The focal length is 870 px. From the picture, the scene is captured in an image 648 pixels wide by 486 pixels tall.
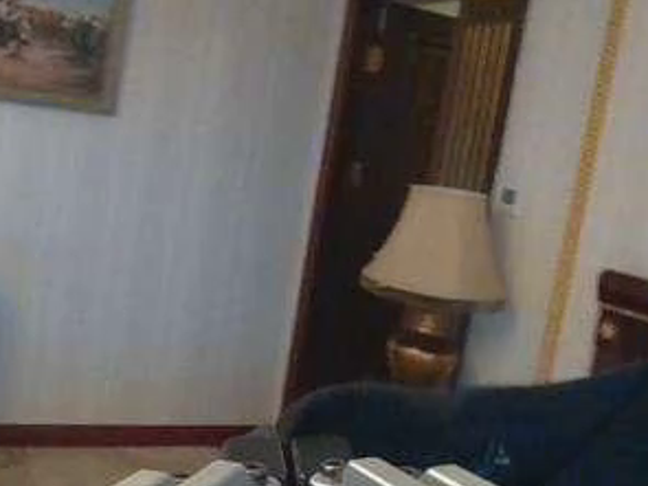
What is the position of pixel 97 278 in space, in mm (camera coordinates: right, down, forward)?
(-926, 142, 3460)

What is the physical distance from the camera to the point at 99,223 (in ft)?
11.249

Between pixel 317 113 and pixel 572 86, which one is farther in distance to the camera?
pixel 317 113

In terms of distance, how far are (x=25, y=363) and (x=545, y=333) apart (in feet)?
6.629

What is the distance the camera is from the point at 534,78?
8.839ft

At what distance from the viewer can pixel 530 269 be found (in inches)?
103.44

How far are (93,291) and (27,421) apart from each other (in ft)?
1.948

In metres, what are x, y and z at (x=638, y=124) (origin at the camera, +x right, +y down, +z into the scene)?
(0.810, -0.309, 2.346)

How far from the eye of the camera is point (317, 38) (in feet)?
12.251

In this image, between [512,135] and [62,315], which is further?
[62,315]

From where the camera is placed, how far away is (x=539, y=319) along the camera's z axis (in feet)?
8.428

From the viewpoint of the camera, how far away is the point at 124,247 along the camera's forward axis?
349.0 cm

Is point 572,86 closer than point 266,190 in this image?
Yes

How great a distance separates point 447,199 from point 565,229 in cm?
33.9

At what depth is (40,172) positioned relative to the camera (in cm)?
328.1

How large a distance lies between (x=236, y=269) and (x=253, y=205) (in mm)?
286

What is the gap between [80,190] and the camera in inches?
132.59

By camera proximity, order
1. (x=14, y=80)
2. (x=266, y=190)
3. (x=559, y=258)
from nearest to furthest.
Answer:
(x=559, y=258)
(x=14, y=80)
(x=266, y=190)

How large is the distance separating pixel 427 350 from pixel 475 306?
0.211 m

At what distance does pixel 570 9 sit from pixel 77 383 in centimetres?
231.4

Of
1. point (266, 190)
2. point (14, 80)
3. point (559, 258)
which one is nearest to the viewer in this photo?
point (559, 258)

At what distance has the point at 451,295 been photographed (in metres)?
2.484

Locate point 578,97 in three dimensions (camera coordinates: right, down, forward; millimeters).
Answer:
(710, -409, 2526)
